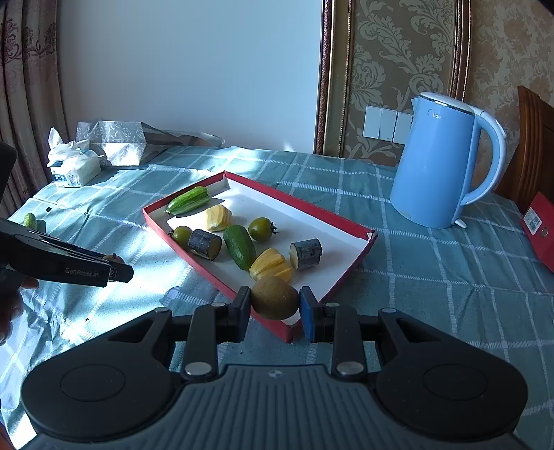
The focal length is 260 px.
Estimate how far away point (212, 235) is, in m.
0.334
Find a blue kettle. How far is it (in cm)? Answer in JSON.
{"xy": [429, 192], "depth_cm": 39.6}
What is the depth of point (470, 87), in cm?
48.9
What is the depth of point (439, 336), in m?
0.063
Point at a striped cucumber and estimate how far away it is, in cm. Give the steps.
Position in the image: (195, 197)
Edge pixels: (166, 212), (207, 191)
Size in pixels = sqrt((207 - 166)**2 + (212 - 191)**2) = 46 px
Physical size ~ 8.0 cm
Distance from the camera = focal length * physical size / size in pixels = 260 * 8.0 / 46 = 45.2 cm
